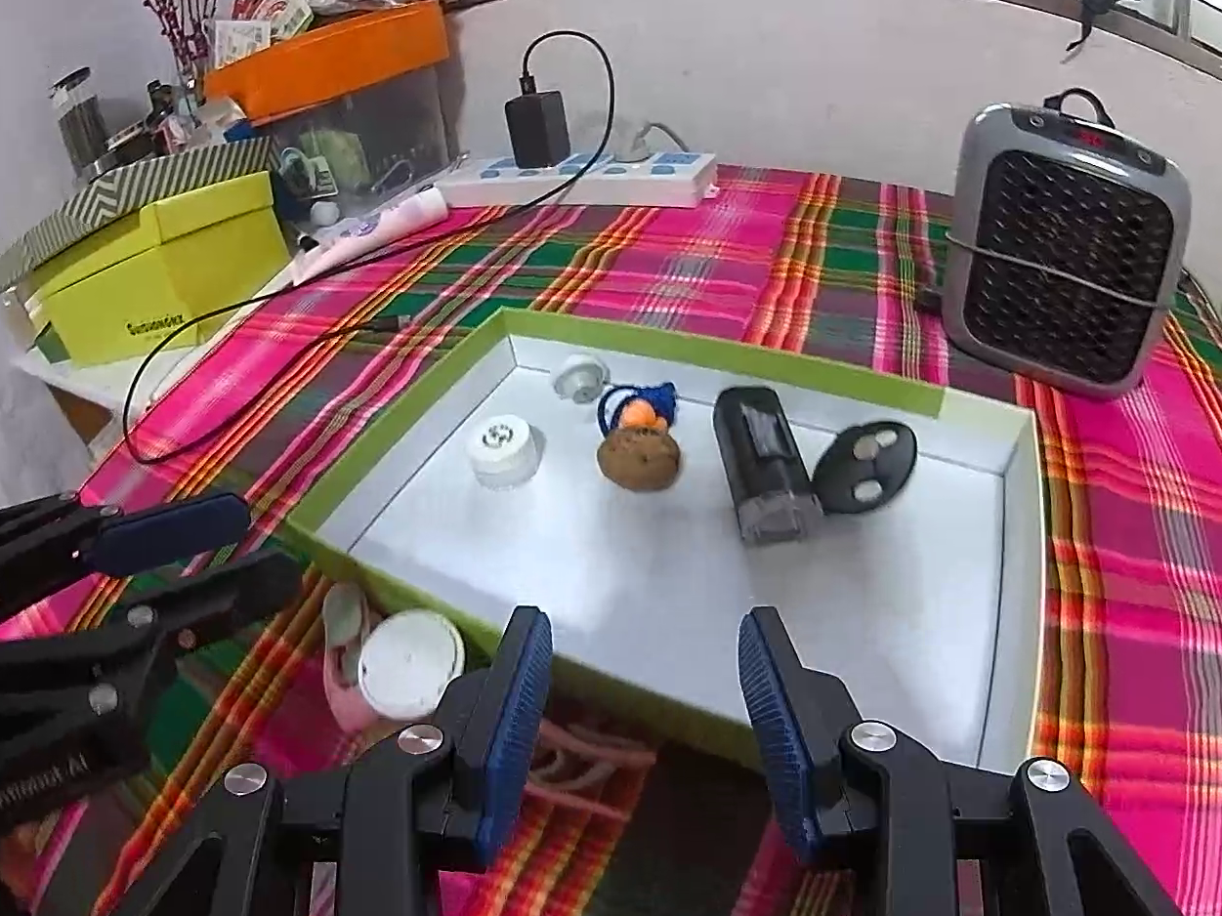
The range from the camera to the walnut is 8.4 inches.
The range from the camera to the black key fob is 7.9 inches.
The range from the camera to the grey heater is 8.0 inches.
The range from the camera to the charger is 17.8 inches.
The range from the camera to the yellow box @ [154, 275] is 13.7 inches.
The range from the camera to the blue-orange charm is 9.3 inches.
Comparing how far the white lid and the black box @ [762, 461] are from the camera, the farther is the black box.
The physical width of the white jar comes out to 1.2 inches.
